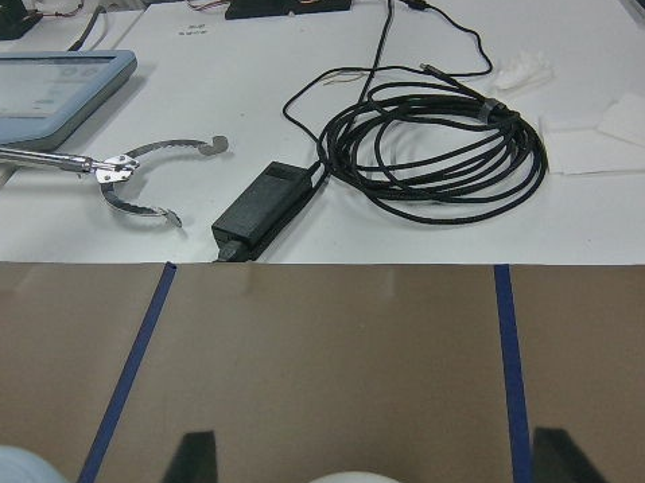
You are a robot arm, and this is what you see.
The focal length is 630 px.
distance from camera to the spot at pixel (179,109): 79.5 centimetres
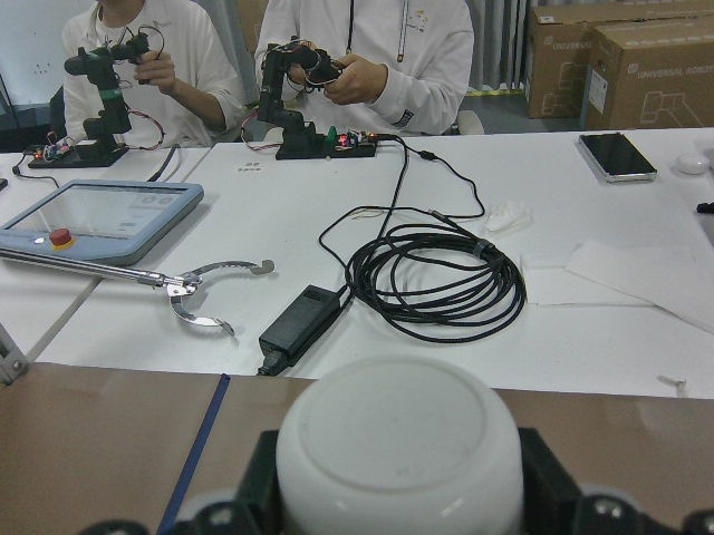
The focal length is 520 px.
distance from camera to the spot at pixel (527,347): 58.5 centimetres
